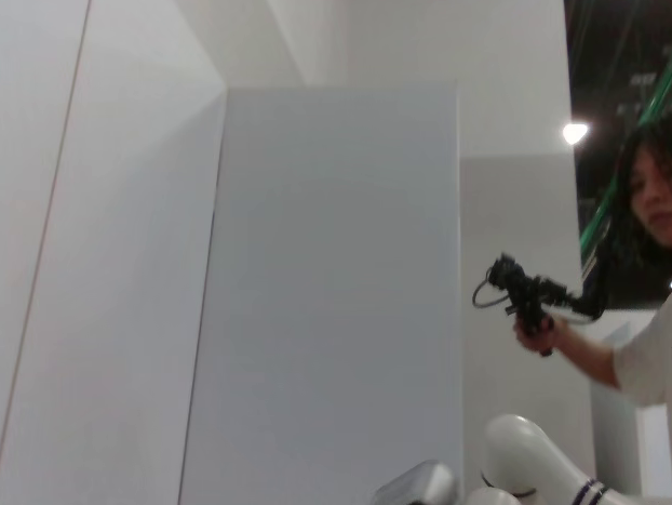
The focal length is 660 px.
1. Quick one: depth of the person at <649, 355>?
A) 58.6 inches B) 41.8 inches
B)
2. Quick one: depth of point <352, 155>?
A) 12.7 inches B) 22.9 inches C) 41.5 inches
C)
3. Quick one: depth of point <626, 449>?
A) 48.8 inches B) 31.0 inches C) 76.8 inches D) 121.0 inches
C)
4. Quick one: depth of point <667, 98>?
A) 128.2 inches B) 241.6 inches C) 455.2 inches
A)
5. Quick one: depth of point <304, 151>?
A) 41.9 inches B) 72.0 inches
A)
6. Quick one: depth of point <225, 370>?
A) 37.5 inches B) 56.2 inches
A)
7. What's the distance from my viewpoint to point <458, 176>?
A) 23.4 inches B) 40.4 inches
B)
